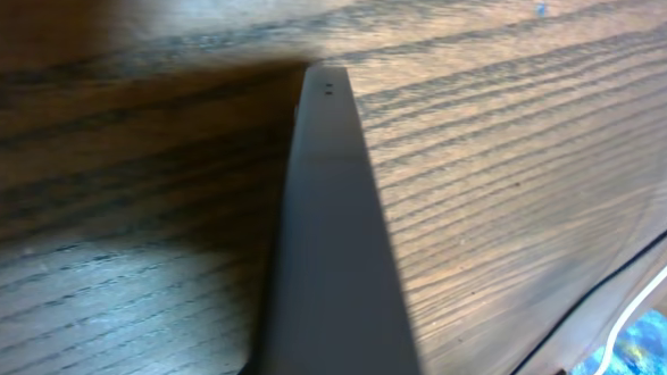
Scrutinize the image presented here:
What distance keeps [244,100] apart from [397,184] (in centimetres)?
5.5

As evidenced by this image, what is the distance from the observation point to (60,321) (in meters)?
0.076

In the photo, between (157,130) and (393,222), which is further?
(393,222)

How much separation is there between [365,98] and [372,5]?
0.020m

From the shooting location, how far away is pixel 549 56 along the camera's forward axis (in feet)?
0.379

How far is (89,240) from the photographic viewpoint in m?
0.070

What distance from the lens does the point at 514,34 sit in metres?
0.102

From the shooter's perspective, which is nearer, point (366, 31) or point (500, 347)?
point (366, 31)

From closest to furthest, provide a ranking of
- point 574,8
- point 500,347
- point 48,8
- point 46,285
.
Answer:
point 48,8
point 46,285
point 574,8
point 500,347

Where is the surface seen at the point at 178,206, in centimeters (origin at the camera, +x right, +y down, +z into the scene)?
(-3.2, 0.4, 7.6)

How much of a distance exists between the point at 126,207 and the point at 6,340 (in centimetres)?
3.7

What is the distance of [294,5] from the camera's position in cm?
6.7

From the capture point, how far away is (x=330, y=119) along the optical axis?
0.214ft

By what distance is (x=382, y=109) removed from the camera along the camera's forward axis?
9.1cm

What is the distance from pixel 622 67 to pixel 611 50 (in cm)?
1.7

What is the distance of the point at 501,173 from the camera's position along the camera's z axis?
13.9 centimetres

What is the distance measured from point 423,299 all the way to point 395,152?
0.087m

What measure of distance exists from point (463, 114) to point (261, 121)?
63 mm

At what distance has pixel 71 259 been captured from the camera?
0.070 m

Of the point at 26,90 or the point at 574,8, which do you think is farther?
the point at 574,8

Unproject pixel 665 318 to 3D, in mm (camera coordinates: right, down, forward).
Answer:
(707, 279, 794)

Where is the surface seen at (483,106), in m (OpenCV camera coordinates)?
(0.045, -0.024, 0.111)

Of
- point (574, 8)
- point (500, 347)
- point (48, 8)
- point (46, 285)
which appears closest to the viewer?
point (48, 8)
